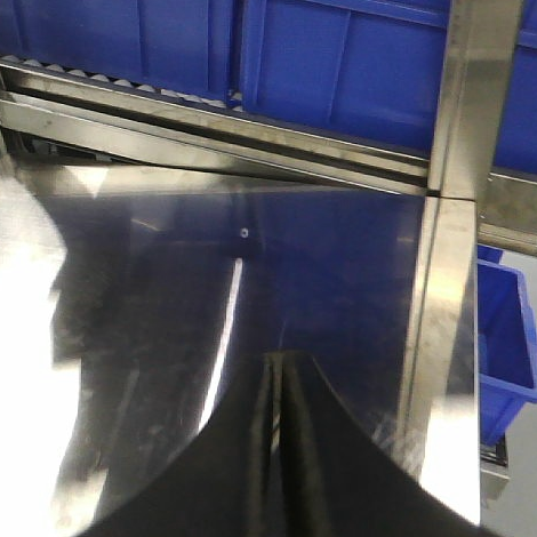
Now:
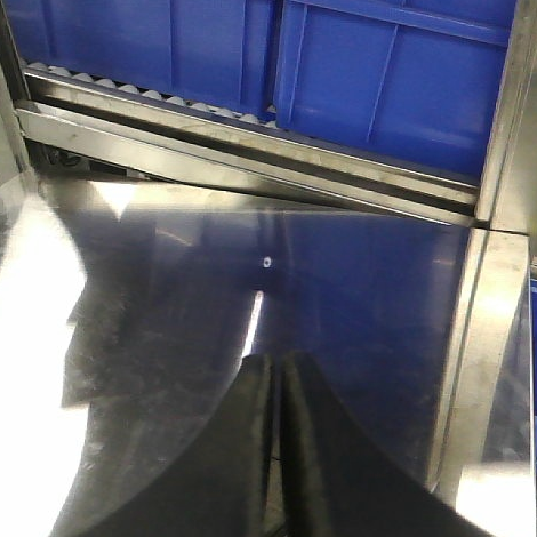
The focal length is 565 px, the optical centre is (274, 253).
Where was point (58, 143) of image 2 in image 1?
[34, 130]
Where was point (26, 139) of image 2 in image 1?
[2, 128]
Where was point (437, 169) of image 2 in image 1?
[391, 145]
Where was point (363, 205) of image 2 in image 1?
[326, 179]
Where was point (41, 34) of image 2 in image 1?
[12, 28]
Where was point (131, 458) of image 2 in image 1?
[122, 400]
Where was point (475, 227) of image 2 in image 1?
[428, 196]
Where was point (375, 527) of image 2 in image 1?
on the gripper
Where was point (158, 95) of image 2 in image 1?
[128, 83]
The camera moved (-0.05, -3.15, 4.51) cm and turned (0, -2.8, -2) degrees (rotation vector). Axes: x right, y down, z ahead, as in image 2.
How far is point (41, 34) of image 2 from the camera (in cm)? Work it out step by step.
In image 1: (12, 28)
Lens distortion: small
Without the rotation = (12, 28) rotated by (0, 2.8, 2) degrees = (53, 24)
Parallax in x = 53 − 41 = 12 px
Pixels from centre = 53 − 274 = -221 px
Depth = (focal length × move right − pixels from centre × move ahead) ÷ parallax = (565 × (-0.05) − (-221) × 4.51) ÷ 12 = (-28.25 − (-996.71)) ÷ 12 = 968.46 ÷ 12 = 80.7 cm
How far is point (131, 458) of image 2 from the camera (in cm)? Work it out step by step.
In image 1: (122, 400)
Lens distortion: small
Without the rotation = (122, 400) rotated by (0, 2.8, 2) degrees = (146, 393)
Parallax in y = 393 − 458 = -65 px
Pixels from centre = 393 − 253 = 140 px
Depth = (focal length × move down − pixels from centre × move ahead) ÷ parallax = (565 × (-3.15) − 140 × 4.51) ÷ (-65) = (-1779.75 − 631.4) ÷ (-65) = -2411.15 ÷ (-65) = 37.1 cm
